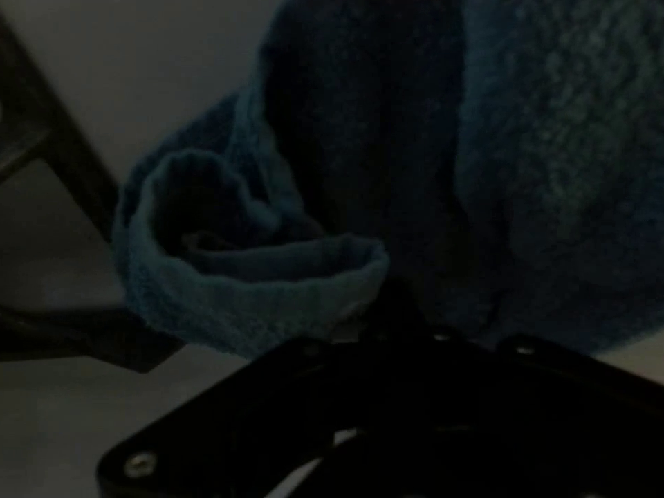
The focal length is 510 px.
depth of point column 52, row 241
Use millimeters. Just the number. 205
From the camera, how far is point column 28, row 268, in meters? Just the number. 0.220
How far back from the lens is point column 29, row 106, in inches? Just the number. 5.8
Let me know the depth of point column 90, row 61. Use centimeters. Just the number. 14.2
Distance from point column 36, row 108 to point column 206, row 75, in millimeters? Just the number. 54
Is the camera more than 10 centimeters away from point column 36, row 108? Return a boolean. True
